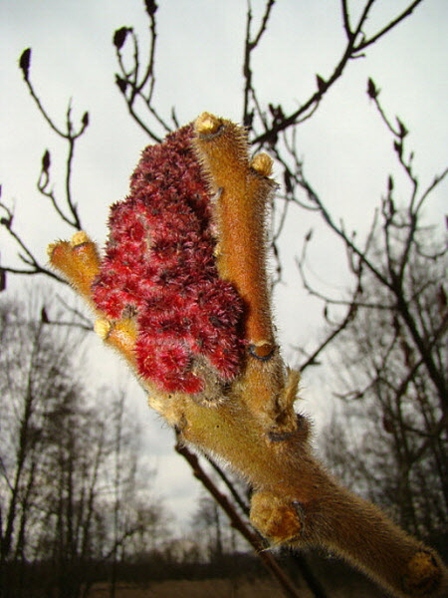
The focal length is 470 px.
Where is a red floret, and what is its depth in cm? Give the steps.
Location: (170, 271)
Opposite edges: (150, 146), (190, 393)
Apparent size = sqrt((190 - 150)^2 + (393 - 146)^2) = 250 px
Actual size ≈ 10.0 cm
Distance = focal length * actual size / apparent size = 470 * 10.0 / 250 = 18.8 cm
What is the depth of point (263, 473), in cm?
17.3
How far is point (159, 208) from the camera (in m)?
0.19
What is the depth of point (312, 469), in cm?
17.5
